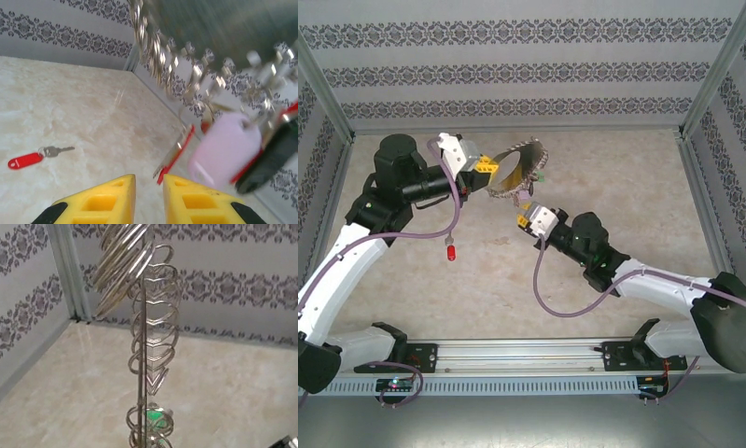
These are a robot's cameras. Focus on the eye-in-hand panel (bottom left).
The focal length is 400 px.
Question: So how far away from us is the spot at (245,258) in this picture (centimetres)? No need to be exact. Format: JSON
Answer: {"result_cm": 75}

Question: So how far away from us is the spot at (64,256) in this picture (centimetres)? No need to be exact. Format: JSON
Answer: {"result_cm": 89}

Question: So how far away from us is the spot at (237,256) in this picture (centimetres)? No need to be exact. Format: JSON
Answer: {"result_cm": 76}

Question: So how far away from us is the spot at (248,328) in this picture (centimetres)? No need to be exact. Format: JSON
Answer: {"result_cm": 84}

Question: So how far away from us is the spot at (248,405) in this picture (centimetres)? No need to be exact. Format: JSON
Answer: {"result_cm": 63}

